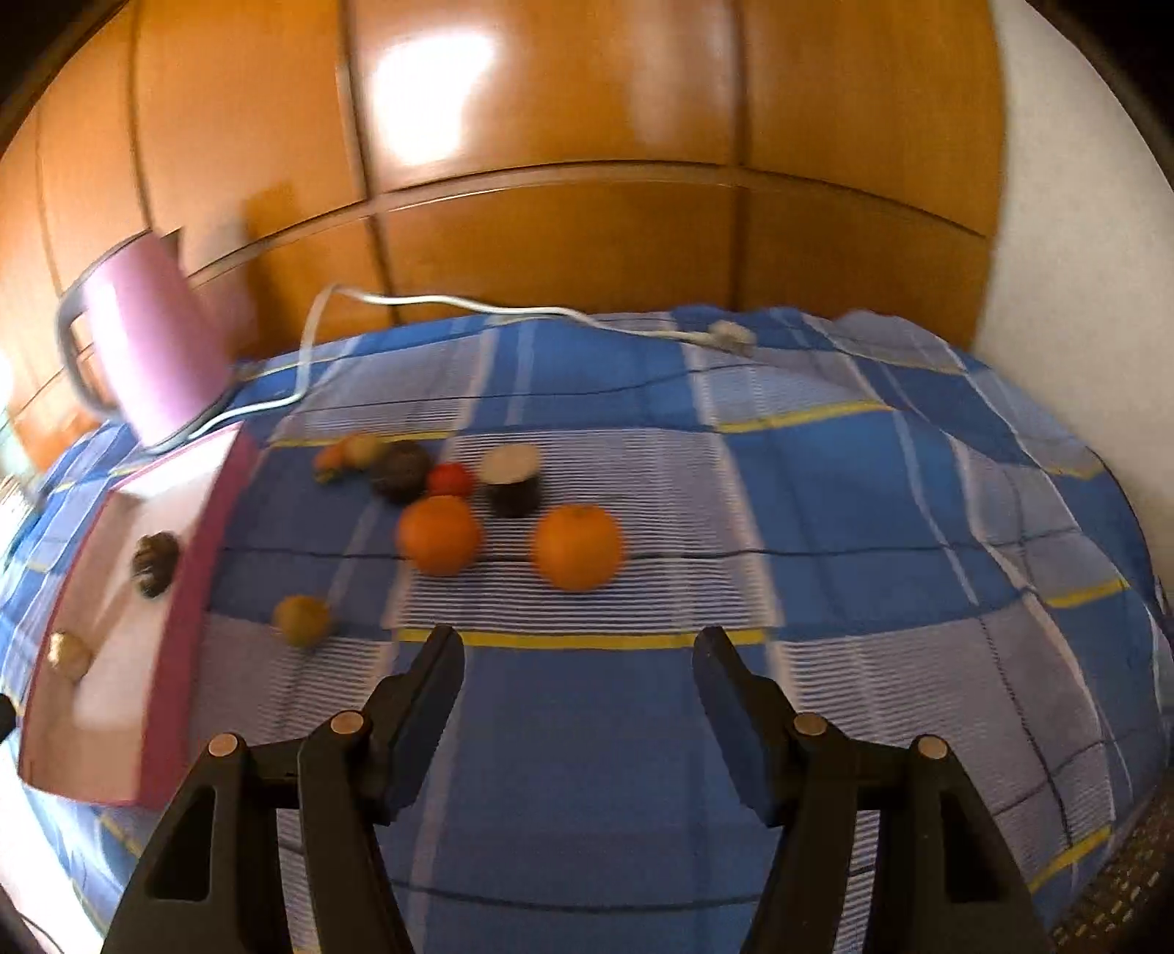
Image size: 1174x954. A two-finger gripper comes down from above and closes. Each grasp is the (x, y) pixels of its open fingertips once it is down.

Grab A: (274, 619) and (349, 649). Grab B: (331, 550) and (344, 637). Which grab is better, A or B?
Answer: A

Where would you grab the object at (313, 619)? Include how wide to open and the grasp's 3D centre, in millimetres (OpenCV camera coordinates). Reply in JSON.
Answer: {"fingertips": [[280, 666], [343, 594]], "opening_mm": 48, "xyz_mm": [-122, 54, 178]}

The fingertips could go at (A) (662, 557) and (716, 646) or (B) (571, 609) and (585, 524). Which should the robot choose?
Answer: B

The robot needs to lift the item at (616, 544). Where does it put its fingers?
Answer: [[501, 559], [659, 562]]

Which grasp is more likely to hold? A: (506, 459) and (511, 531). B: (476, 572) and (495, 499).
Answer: A

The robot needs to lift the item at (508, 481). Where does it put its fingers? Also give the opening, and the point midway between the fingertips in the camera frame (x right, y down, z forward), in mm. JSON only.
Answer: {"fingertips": [[465, 500], [562, 482]], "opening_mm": 53, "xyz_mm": [-34, -11, 241]}

